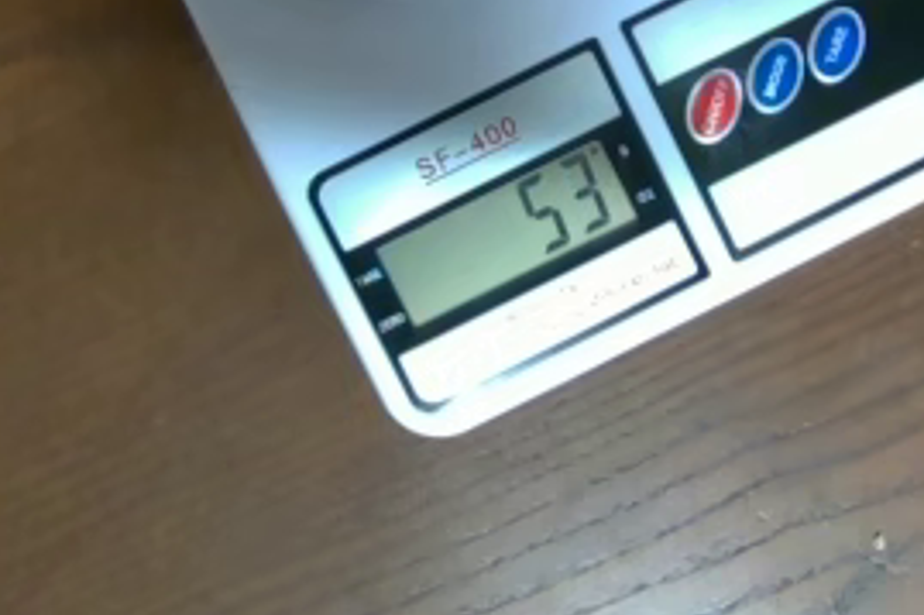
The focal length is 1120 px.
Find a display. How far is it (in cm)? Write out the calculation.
Location: (558, 207)
Edges: (396, 286), (619, 180)
Apparent size = √((619 − 396)² + (286 − 180)²) = 247 px
True size ≈ 5.1 cm
Depth = focal length × true size / apparent size = 1120 × 5.1 / 247 = 23.1 cm
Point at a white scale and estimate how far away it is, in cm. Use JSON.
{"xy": [578, 128], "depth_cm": 23.1}
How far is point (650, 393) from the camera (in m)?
0.245
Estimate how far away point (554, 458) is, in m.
0.245
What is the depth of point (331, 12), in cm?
23.0
